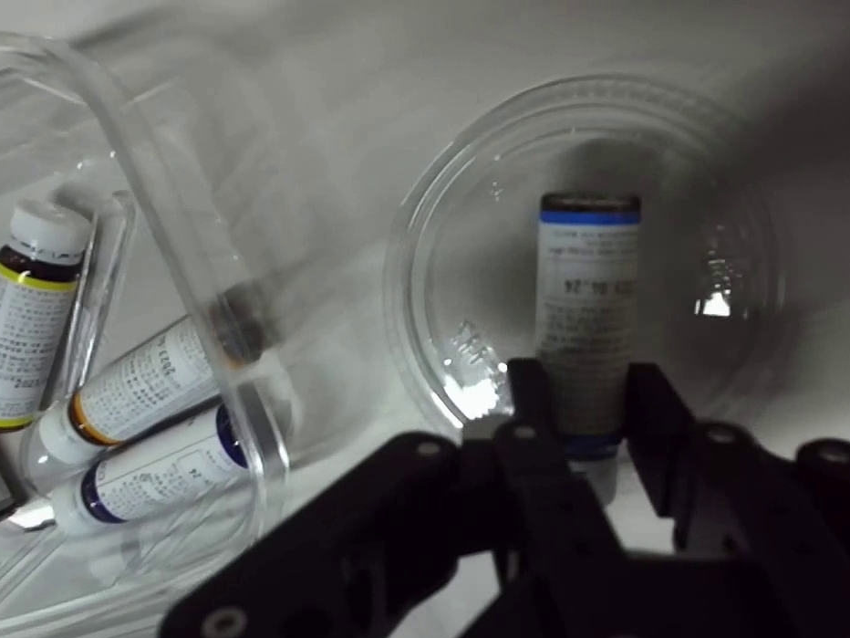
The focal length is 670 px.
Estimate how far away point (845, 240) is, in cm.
19.5
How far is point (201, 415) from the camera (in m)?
0.222
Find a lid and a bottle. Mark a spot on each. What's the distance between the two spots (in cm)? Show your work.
Lid: pixel (50, 229), depth ≈ 21.3 cm
Bottle: pixel (30, 293), depth ≈ 21.6 cm
Offset across the image ≈ 2.2 cm
Depth offset = 21.6 - 21.3 = 0.3 cm
Straight-line distance = sqrt(offset across the image^2 + depth offset^2) = sqrt(2.2^2 + 0.3^2) = 2.2 cm
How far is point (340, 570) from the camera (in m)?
0.091
